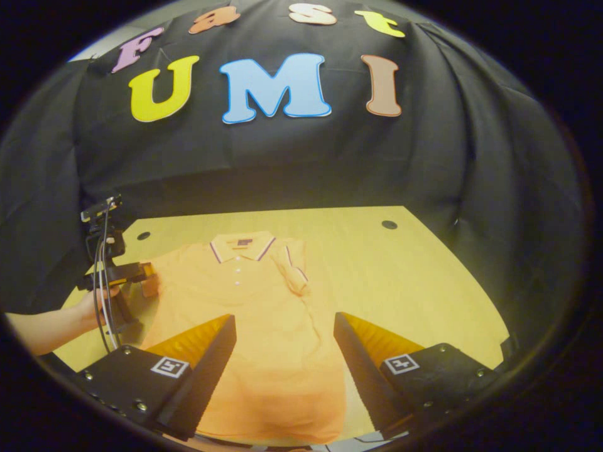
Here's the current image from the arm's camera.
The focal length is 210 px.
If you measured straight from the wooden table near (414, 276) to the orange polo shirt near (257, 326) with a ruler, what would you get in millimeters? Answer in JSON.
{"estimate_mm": 361}
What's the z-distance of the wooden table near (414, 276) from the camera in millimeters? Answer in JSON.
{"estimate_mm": 405}
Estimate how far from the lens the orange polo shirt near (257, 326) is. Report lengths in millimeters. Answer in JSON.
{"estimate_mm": 300}
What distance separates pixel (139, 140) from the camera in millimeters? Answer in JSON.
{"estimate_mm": 515}
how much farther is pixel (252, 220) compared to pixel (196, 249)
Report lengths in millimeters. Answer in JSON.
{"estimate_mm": 160}
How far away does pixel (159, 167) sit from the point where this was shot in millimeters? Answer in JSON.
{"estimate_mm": 580}
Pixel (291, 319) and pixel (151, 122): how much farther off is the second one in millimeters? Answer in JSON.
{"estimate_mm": 176}
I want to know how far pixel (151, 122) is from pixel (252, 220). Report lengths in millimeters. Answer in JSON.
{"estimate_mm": 591}
